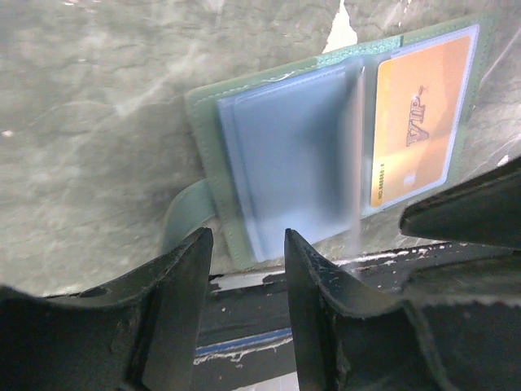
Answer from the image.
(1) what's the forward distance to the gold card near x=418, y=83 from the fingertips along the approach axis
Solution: 2.8 in
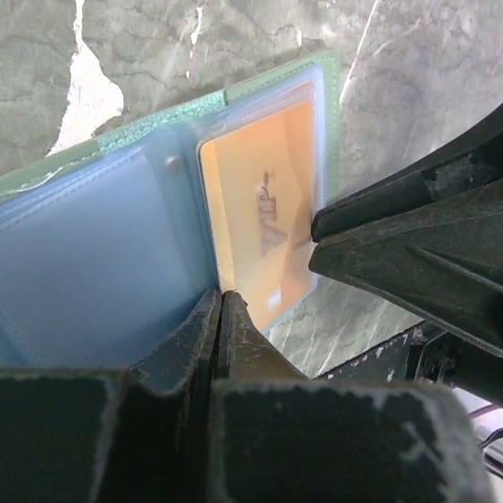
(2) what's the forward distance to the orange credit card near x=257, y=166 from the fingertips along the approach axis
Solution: 1.3 in
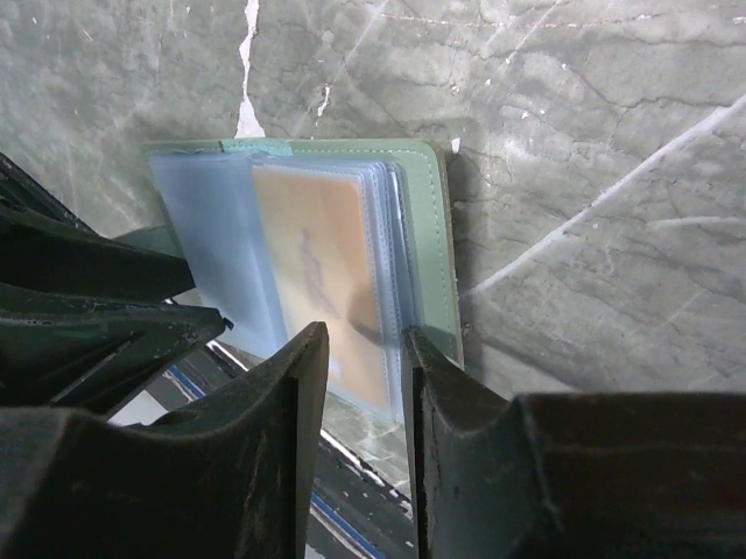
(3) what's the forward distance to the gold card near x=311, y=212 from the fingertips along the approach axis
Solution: 1.3 in
